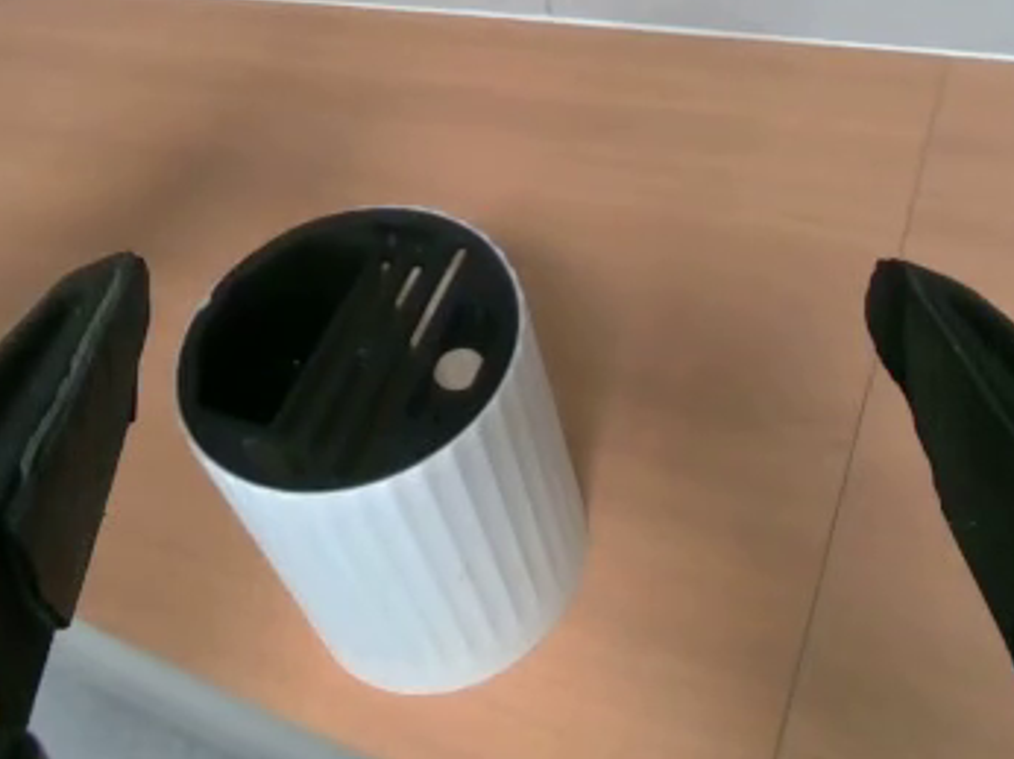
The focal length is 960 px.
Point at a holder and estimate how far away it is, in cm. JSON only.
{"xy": [402, 514], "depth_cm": 36.7}
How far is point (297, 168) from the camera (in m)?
0.83
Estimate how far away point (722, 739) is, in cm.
45.0
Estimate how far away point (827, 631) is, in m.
0.47
